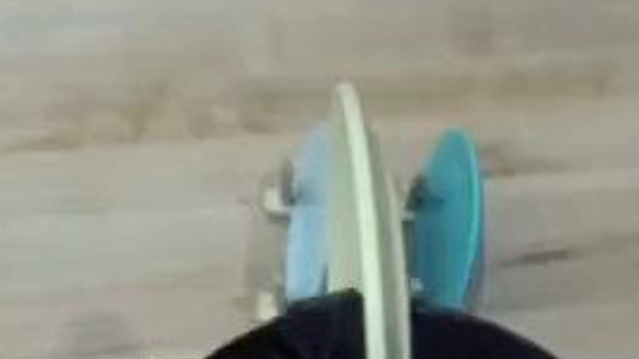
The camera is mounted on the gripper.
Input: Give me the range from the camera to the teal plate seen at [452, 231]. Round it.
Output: It's about 46 centimetres away.
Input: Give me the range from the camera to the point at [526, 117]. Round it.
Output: It's about 58 centimetres away.
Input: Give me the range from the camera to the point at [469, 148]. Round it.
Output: It's about 45 centimetres away.
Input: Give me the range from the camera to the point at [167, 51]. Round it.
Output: It's about 60 centimetres away.
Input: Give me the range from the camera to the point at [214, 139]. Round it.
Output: It's about 57 centimetres away.
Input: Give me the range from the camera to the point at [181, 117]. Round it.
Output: It's about 58 centimetres away.
